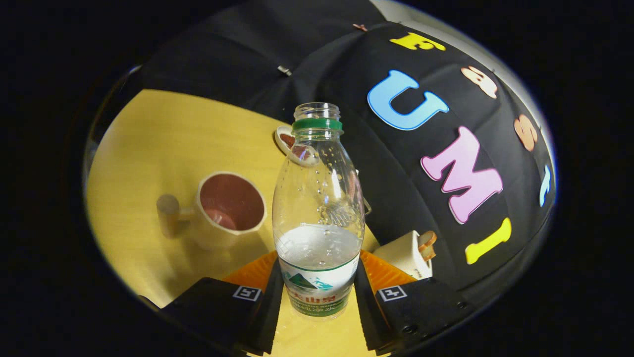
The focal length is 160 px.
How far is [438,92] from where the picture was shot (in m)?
0.439

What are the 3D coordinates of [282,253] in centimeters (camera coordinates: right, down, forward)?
(-2.6, 5.2, 9.6)

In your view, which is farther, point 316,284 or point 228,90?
point 228,90

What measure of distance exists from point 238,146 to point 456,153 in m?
0.747

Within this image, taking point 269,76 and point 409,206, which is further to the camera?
point 269,76

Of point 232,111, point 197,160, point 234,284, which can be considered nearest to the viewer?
point 234,284

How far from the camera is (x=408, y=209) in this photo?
543mm

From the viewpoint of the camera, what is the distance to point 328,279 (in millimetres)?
88

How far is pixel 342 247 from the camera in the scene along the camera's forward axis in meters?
0.091

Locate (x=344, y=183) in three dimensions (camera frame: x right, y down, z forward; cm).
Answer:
(1.3, -0.1, 9.4)

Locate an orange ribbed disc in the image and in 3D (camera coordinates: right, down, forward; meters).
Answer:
(255, 270), at (-0.049, 0.072, 0.097)

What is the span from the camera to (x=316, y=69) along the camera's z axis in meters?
0.705

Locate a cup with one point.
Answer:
[230, 208]

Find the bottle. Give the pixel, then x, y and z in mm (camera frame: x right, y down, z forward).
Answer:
(318, 217), at (-2, 21, 89)

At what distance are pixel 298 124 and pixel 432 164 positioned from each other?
580 millimetres

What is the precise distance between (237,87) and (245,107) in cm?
17.7

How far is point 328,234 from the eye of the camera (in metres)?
0.089

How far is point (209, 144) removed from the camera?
339 mm

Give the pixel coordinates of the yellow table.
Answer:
[148,148]

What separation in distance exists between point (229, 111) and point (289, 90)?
45.5cm

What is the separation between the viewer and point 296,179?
0.304ft
